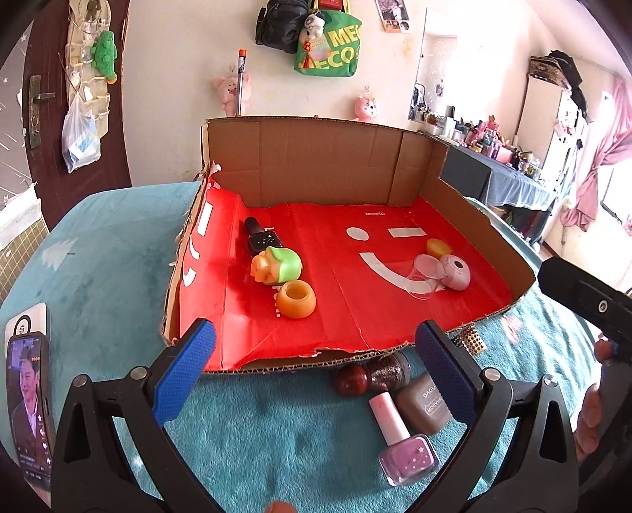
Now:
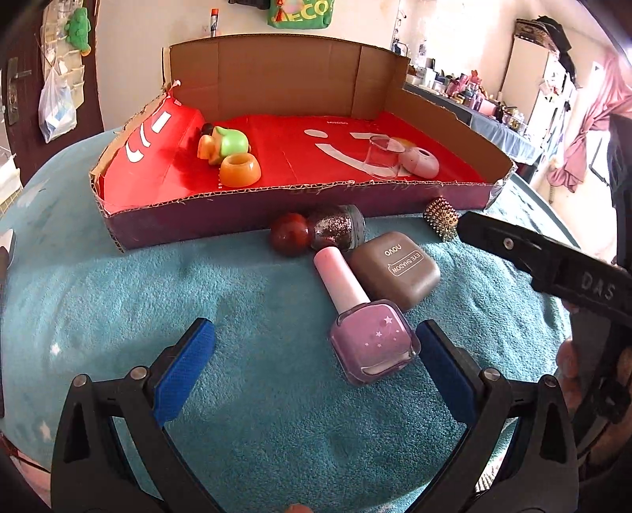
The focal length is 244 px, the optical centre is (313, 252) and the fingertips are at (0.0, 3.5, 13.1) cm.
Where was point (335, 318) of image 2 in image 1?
[382, 443]
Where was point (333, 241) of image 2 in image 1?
[386, 387]
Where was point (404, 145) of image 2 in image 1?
[440, 250]
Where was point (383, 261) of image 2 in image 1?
[422, 404]
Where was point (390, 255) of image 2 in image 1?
[427, 397]
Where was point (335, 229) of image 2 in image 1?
[388, 377]
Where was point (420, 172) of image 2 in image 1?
[454, 286]
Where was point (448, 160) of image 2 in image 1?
[478, 265]
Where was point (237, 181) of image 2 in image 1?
[296, 314]
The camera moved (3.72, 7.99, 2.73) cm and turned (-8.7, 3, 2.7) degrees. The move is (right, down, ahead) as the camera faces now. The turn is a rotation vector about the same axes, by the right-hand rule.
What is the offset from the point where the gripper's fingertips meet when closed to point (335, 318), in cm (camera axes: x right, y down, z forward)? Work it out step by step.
In image 1: (382, 443)
Lens distortion: too large to triangulate
Estimated depth ≈ 12.5 cm
Right of the camera = (x - centre x) × depth / focal length = (335 - 313) × 12.5 / 244 = 1.1 cm
Down from the camera = (y - centre y) × depth / focal length = (318 - 252) × 12.5 / 244 = 3.4 cm
Offset = (right, down, depth) - fingertips = (1.1, 3.4, 12.5) - (0.0, 3.5, 13.1) = (1.1, -0.1, -0.6) cm
Is that point where the fingertips would close? yes
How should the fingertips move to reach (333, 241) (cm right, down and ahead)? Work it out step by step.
In image 1: (386, 387)
Lens distortion: too large to triangulate
Estimated depth ≈ 14.6 cm
Right of the camera = (x - centre x) × depth / focal length = (333 - 313) × 14.6 / 244 = 1.2 cm
Down from the camera = (y - centre y) × depth / focal length = (241 - 252) × 14.6 / 244 = -0.7 cm
Offset = (right, down, depth) - fingertips = (1.2, -0.7, 14.6) - (0.0, 3.5, 13.1) = (1.2, -4.2, 1.5) cm
Is that point where the fingertips would close? no
